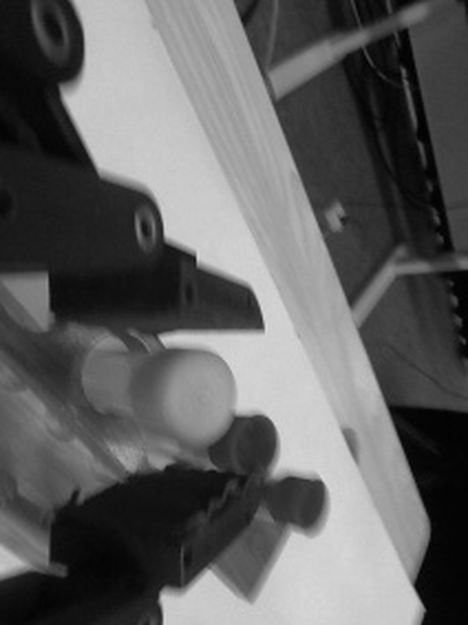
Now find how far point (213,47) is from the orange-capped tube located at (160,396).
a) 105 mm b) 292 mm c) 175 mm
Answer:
b
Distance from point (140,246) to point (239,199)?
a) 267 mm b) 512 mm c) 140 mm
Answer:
a
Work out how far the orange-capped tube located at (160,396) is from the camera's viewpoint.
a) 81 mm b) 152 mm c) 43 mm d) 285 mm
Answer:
a
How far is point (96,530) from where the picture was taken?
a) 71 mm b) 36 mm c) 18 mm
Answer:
a
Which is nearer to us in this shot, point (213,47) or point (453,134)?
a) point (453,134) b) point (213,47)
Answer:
b
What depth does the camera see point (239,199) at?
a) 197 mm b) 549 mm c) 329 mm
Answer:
c
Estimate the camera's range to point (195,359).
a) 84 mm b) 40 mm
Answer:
a
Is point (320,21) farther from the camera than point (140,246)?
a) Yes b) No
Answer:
a
